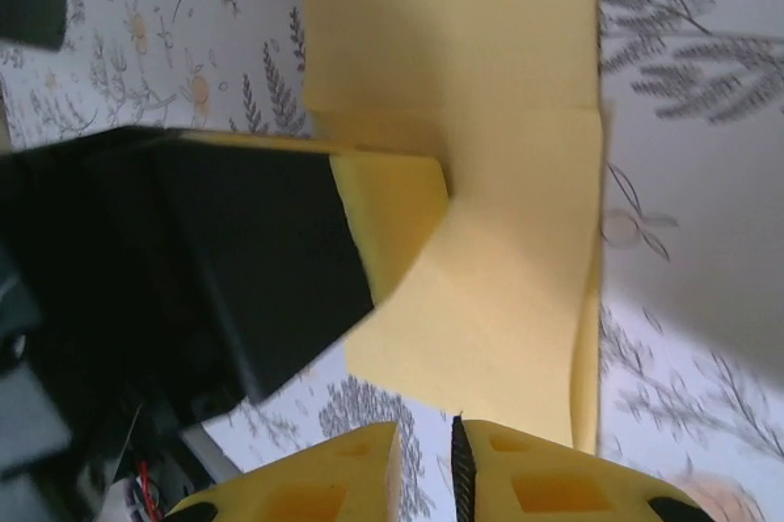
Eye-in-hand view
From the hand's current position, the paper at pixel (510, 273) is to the right.
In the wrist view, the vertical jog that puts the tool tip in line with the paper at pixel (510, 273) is 0.009 meters up.
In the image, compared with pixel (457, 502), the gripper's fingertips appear higher.
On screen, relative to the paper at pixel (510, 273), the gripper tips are lower.
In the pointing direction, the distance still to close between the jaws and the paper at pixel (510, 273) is 0.048 meters.
